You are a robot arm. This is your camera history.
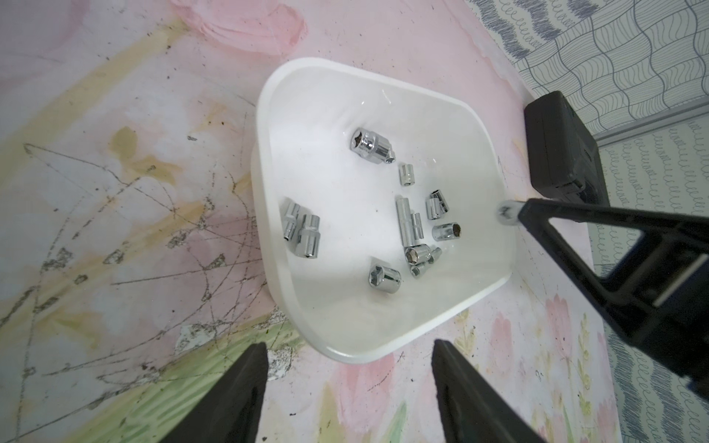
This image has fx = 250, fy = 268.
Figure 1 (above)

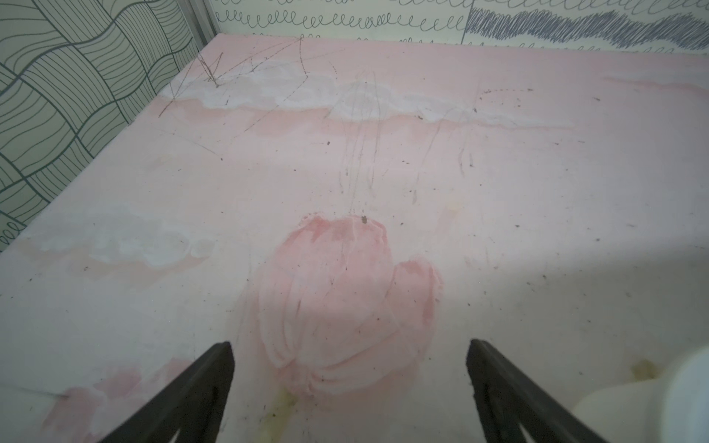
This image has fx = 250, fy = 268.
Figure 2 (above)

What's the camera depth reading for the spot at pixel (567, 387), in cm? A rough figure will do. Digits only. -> 13
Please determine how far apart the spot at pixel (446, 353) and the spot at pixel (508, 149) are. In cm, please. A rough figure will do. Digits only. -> 17
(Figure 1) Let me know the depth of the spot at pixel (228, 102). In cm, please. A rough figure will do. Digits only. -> 18
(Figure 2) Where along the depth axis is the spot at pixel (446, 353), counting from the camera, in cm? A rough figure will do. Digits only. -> 14
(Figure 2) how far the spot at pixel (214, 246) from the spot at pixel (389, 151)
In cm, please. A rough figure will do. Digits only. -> 15
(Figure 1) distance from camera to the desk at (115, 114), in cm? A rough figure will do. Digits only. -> 14
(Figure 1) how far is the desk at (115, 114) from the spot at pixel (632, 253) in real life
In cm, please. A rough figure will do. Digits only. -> 32
